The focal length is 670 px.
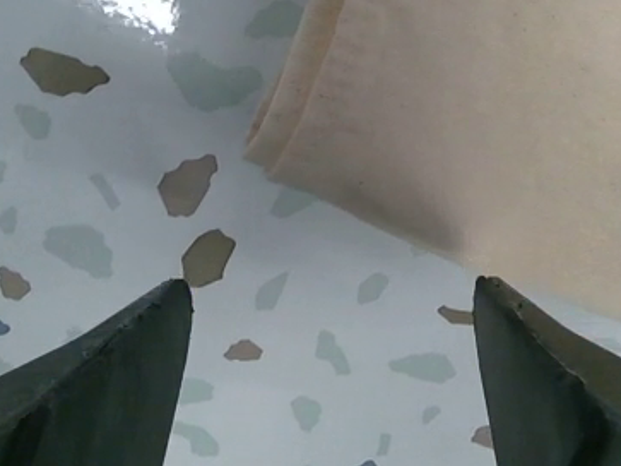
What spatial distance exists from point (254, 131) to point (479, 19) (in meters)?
0.061

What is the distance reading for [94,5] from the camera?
0.492 ft

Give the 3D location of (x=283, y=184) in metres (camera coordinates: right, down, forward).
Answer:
(-0.007, -0.013, 0.174)

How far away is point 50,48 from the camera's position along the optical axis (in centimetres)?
15.6

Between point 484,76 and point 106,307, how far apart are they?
0.399ft

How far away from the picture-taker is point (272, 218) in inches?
7.05

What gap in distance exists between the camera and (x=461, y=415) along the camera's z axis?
8.58 inches

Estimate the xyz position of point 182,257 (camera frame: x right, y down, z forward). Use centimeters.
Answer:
(-3.4, 0.6, 18.6)

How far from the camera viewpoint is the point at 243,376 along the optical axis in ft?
0.686

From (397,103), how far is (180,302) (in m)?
0.069

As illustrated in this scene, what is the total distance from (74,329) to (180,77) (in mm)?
85

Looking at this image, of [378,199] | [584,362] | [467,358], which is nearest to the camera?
[584,362]

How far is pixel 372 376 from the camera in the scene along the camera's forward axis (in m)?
0.209

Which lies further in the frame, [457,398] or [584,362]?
[457,398]

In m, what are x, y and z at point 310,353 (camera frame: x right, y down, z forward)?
(0.000, 0.036, 0.204)

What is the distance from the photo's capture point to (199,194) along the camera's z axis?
6.91 inches

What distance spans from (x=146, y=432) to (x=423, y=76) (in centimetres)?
9.8

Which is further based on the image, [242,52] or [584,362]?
[242,52]

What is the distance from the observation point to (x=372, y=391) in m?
0.212

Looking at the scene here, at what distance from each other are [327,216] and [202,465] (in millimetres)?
104

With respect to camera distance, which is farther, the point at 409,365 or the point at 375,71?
the point at 409,365

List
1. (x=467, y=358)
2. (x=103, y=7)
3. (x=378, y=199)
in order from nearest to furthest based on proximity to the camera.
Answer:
(x=103, y=7)
(x=378, y=199)
(x=467, y=358)

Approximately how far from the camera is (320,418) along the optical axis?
0.219 metres
